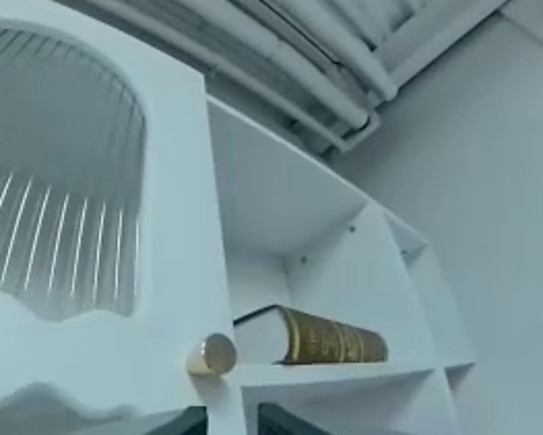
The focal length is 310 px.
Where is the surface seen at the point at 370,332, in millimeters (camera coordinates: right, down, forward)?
(122, 137, 355)

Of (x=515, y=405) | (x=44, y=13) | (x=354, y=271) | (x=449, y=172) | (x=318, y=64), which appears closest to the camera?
(x=44, y=13)

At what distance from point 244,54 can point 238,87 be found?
0.162 m

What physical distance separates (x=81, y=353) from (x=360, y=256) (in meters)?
0.528

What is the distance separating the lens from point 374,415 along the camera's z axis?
0.441 meters

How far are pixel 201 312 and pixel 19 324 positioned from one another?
3.75 inches

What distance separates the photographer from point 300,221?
1.985ft

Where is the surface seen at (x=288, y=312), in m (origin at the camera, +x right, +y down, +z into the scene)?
(0.014, 0.075, 0.239)

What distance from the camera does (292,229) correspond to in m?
0.621

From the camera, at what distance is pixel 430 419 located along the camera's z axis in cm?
38.5

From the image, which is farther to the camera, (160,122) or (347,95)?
(347,95)

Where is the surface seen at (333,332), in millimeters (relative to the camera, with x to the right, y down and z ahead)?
(58, 105, 272)

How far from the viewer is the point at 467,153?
3.594 feet

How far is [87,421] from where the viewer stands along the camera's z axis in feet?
0.334

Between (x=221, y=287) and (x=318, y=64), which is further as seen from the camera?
(x=318, y=64)

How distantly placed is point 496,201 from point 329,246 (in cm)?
75.0

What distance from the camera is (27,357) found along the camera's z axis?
0.319 ft

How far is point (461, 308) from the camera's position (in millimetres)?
948

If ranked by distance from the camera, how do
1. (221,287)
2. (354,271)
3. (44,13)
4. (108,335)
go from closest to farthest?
(108,335)
(221,287)
(44,13)
(354,271)

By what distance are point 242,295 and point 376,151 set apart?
1.092 metres

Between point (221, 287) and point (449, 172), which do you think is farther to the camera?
point (449, 172)

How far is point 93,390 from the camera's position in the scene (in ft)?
0.356

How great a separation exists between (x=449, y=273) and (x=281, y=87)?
889 millimetres
